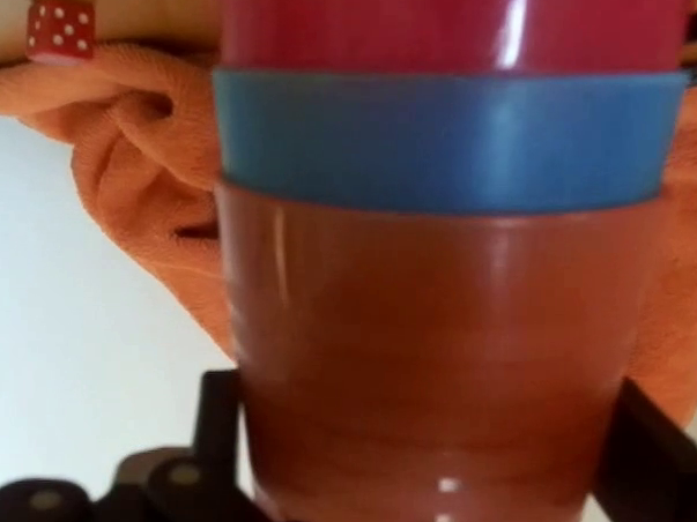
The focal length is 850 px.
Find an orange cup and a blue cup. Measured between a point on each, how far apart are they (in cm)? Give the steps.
Orange cup: at (437, 328), depth ≈ 11.8 cm
Blue cup: at (380, 143), depth ≈ 10.9 cm
Difference in the image plane ≈ 2.6 cm
Depth difference = 11.8 − 10.9 = 0.9 cm
Straight-line distance = √(difference in the image plane² + depth difference²) = √(2.6² + 0.9²) = 2.8 cm
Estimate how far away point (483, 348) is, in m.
0.119
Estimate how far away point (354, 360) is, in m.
0.125
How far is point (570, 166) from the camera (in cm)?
10.9
